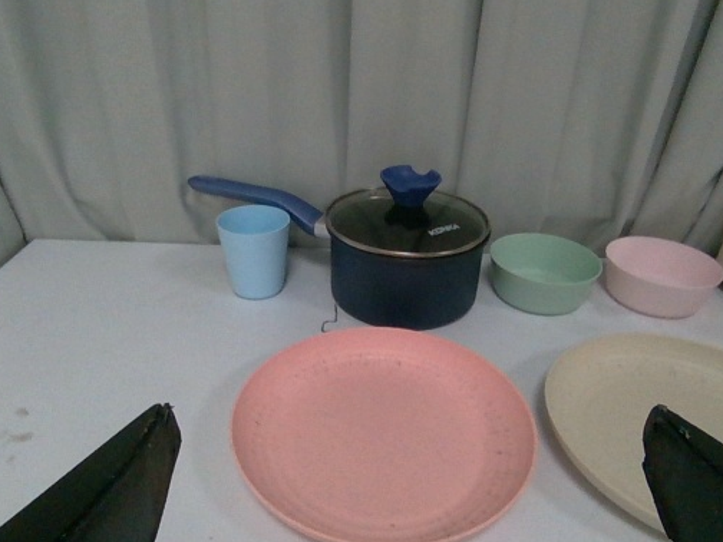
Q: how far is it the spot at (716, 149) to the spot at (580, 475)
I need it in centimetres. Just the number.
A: 42.1
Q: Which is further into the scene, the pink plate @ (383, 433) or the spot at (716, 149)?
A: spot at (716, 149)
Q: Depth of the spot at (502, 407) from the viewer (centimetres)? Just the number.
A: 46.0
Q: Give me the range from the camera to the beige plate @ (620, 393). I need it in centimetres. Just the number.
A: 49.5
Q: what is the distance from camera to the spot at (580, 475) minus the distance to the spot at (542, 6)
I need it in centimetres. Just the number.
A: -12.9
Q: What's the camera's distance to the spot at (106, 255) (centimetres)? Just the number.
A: 69.3
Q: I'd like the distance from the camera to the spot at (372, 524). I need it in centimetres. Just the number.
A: 37.3
